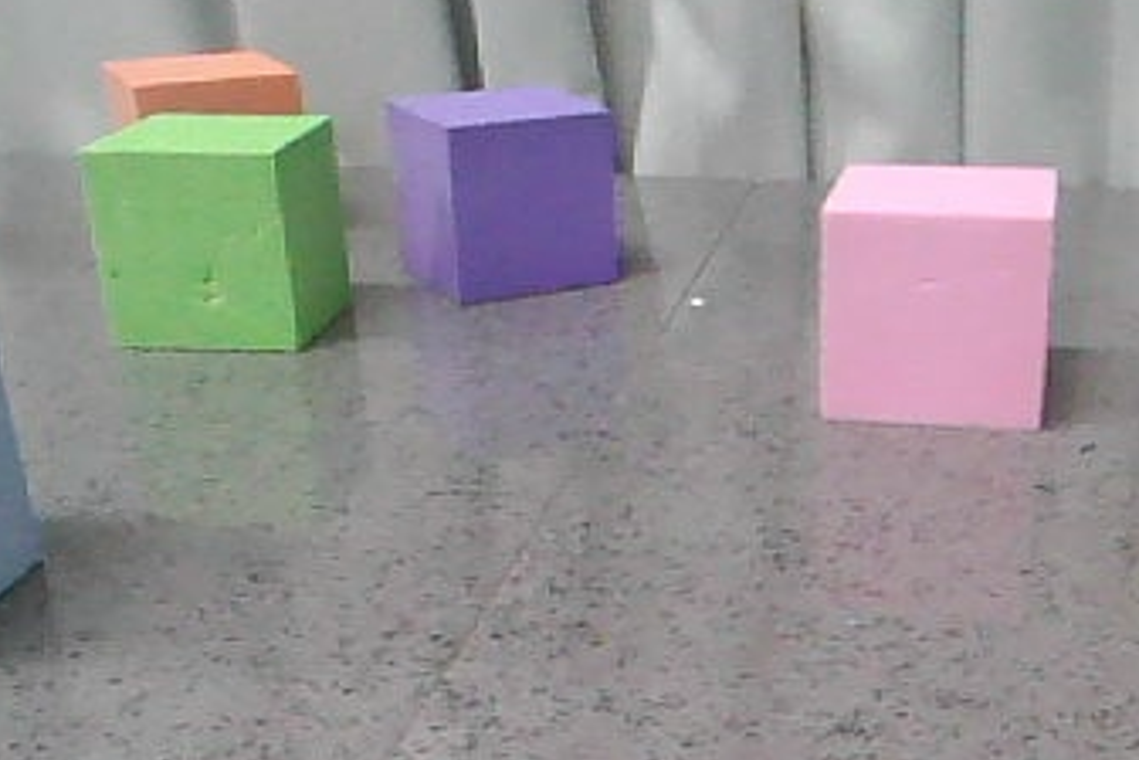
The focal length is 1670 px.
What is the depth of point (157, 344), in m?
0.528
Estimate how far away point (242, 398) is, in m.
0.488
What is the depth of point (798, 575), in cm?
38.0
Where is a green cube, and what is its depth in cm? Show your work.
Pixel: (211, 208)
Endpoints: (93, 230), (344, 230)
Apparent span = 344 - 93 = 251 px
Actual span ≈ 7.7 cm
Depth = focal length × actual span / apparent span = 1670 × 7.7 / 251 = 51.2 cm
